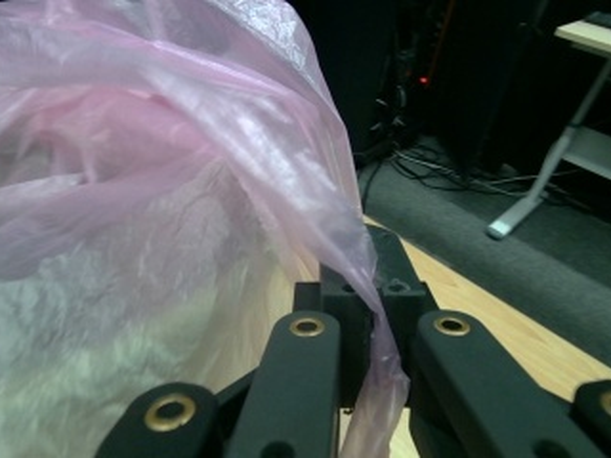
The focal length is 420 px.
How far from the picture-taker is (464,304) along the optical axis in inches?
15.69

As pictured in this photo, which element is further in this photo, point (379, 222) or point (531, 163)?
point (531, 163)

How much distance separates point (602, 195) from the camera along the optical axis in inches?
68.99

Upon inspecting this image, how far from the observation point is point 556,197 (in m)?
1.832

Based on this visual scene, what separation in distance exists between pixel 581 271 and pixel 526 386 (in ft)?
5.729

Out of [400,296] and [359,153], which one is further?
[359,153]

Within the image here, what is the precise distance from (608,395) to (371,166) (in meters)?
1.857

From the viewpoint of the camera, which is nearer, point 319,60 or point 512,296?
point 512,296

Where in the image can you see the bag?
[155, 220]

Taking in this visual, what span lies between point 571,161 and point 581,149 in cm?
5.4

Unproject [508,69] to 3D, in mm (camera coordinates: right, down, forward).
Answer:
(699, -549, 1393)

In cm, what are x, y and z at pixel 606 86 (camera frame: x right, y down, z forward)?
(112.2, -53.2, 149.4)

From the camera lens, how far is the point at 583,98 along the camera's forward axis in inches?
59.74

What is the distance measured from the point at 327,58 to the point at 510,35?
2.086 feet

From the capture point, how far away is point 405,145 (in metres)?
2.015

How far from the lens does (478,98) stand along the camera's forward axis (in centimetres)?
156.7

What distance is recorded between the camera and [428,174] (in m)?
1.888

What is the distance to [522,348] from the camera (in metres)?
0.365
